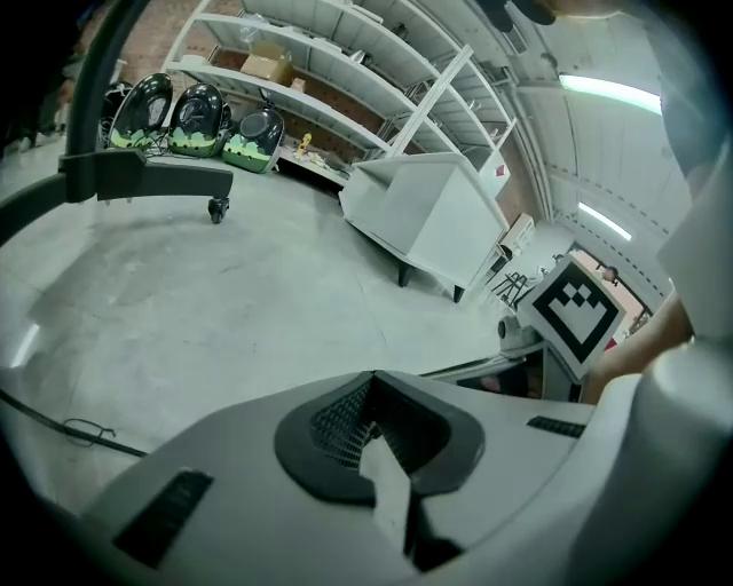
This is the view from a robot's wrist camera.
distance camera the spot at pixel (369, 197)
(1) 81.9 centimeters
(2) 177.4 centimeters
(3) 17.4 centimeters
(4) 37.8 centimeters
1
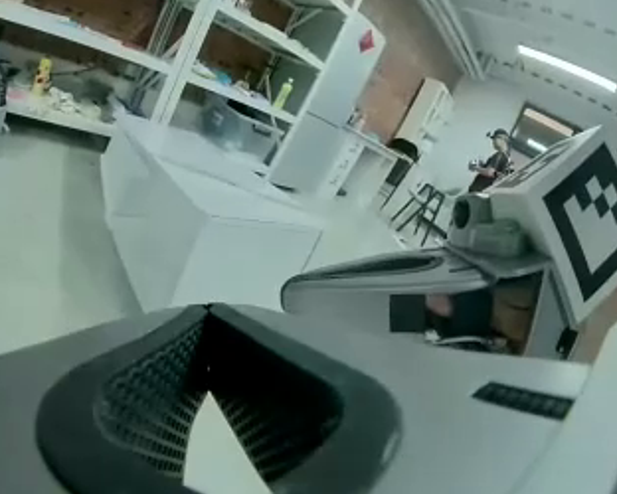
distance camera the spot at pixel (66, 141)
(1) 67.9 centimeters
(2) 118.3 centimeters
2
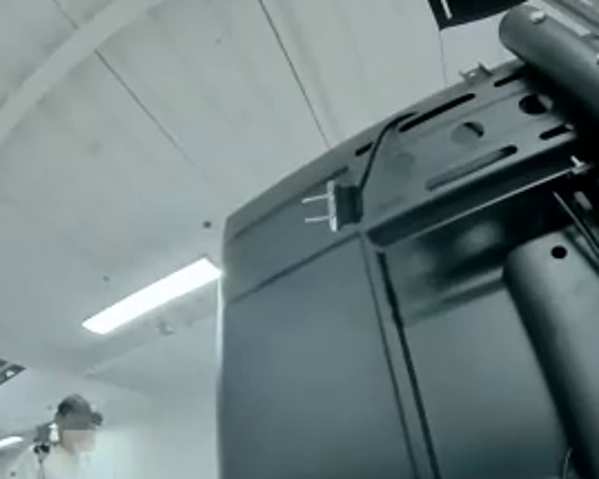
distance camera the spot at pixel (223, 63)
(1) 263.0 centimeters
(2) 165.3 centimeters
2
